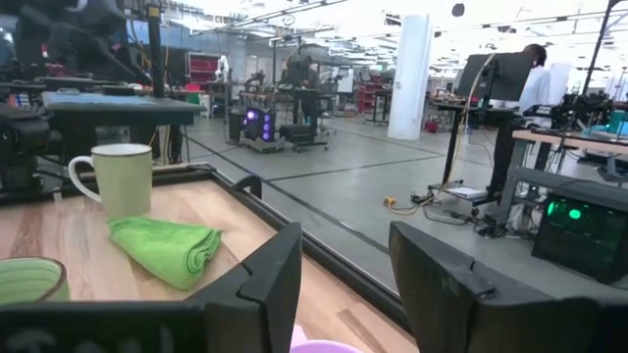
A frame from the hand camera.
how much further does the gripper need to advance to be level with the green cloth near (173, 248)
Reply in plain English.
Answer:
To be level with the green cloth near (173, 248), the gripper must still advance 26.1 cm.
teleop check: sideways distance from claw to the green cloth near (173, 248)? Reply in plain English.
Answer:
The left/right gap between the gripper fingers and the green cloth near (173, 248) measures 19.7 cm left.
